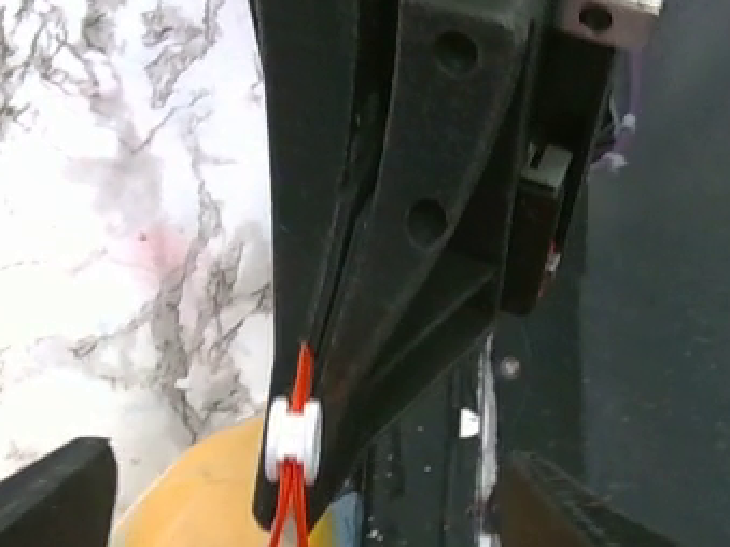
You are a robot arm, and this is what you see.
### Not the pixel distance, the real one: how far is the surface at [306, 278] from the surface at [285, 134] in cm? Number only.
2.9

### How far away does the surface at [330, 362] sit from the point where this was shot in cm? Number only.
17.5

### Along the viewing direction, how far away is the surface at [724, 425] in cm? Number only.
51.1

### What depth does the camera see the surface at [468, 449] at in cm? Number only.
45.2

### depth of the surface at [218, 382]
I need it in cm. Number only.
42.4

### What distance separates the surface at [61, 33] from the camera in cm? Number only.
48.0

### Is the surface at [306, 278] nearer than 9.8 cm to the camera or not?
No

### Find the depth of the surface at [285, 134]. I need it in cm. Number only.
16.7

